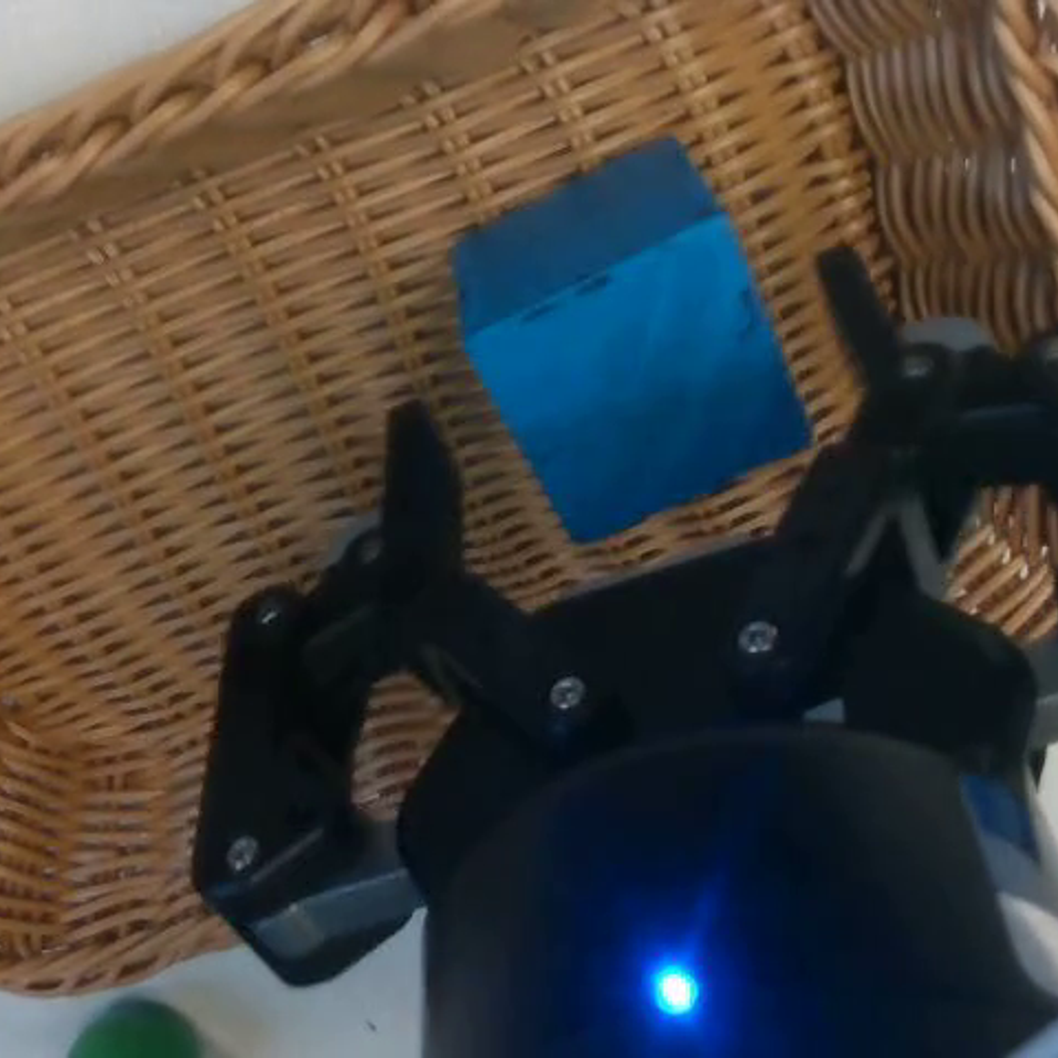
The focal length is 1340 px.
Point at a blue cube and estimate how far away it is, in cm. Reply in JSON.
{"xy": [633, 338], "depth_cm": 23.8}
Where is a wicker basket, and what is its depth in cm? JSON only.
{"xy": [71, 466], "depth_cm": 30.8}
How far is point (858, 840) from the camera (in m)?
0.110
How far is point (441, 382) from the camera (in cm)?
30.1
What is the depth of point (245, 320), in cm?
29.2
